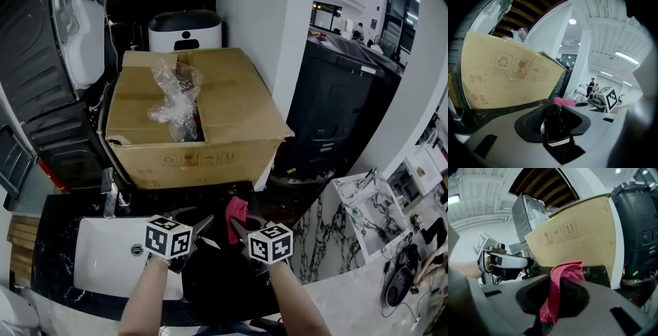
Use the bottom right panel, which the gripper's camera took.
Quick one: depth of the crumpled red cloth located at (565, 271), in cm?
10.9
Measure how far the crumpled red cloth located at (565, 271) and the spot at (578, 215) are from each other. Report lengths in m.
0.181
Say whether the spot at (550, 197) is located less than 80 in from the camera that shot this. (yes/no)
yes
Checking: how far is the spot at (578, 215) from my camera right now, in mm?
159
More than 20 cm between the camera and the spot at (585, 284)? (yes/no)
no
